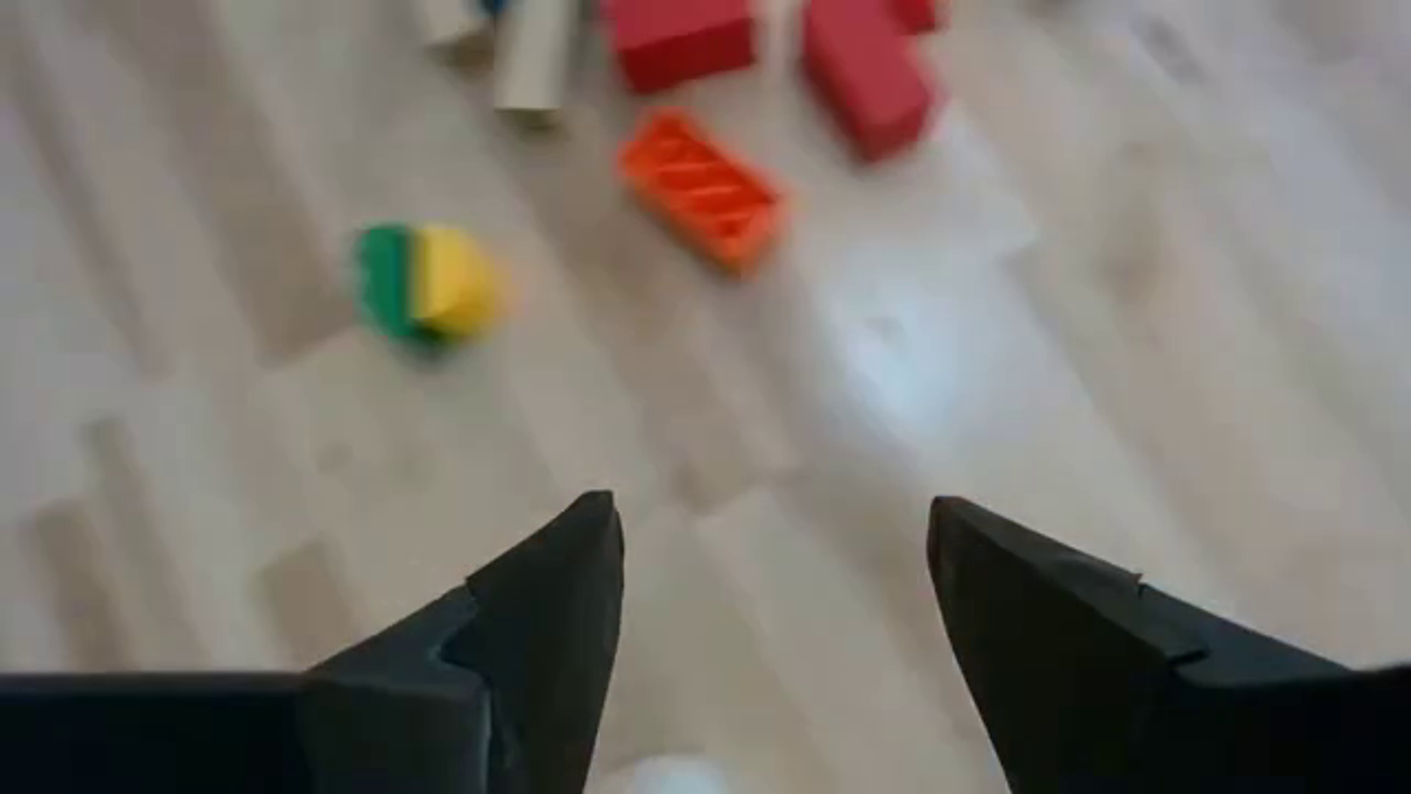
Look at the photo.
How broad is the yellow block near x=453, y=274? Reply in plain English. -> The breadth of the yellow block near x=453, y=274 is about 31 mm.
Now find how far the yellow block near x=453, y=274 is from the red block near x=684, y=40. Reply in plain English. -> The distance from the red block near x=684, y=40 to the yellow block near x=453, y=274 is 129 mm.
